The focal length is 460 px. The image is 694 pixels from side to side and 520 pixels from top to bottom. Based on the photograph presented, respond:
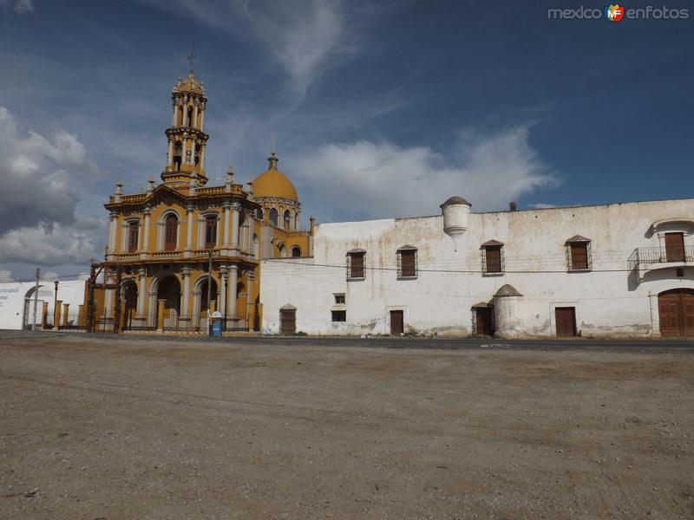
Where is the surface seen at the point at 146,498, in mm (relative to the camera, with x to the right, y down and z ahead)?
(-1761, 2095, 4012)

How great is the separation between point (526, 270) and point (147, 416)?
23.2m

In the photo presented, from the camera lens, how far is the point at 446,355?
13.9 m

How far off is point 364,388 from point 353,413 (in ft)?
6.77

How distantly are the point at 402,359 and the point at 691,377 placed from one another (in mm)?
6680

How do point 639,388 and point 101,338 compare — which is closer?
point 639,388

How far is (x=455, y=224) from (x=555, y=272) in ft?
20.0

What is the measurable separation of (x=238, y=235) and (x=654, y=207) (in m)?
26.9

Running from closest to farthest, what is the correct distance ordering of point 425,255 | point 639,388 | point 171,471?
point 171,471
point 639,388
point 425,255

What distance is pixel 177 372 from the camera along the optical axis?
11.5m

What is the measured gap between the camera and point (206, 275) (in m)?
33.3

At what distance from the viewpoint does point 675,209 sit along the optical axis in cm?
2411

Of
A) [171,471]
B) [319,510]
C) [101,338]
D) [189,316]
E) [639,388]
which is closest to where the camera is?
[319,510]

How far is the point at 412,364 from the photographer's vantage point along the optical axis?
12.2 meters

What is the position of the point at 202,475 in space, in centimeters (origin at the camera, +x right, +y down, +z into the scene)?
(-144, 215, 455)

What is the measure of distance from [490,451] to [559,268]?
74.3 ft

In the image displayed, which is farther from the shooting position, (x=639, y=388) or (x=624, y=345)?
(x=624, y=345)

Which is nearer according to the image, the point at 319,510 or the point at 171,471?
the point at 319,510

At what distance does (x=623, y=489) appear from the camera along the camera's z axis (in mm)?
4199

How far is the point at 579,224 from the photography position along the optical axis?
25547mm

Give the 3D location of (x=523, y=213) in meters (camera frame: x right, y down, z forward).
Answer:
(10.24, -2.69, 26.53)

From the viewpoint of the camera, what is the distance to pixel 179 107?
40.2 m

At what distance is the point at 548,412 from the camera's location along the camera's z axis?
23.1ft
